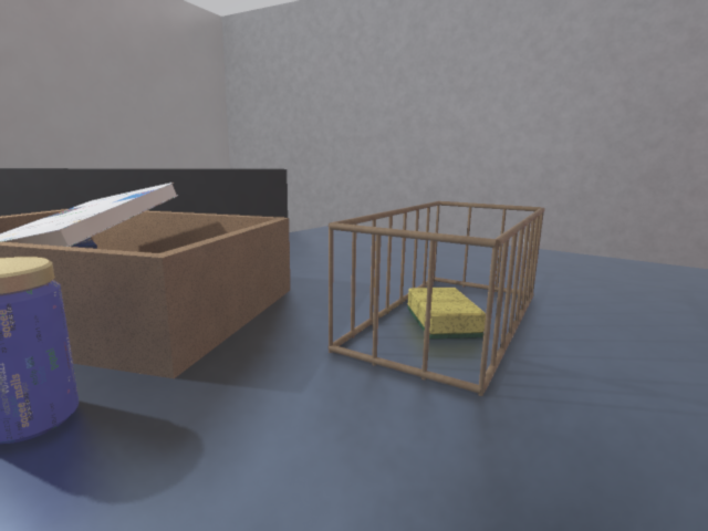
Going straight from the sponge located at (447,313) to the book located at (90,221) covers 43 cm.
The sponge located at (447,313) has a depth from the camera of 49 cm.
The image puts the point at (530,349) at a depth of 47 cm.
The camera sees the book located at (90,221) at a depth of 47 cm.
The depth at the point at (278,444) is 31 cm.
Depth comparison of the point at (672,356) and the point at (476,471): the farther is the point at (672,356).
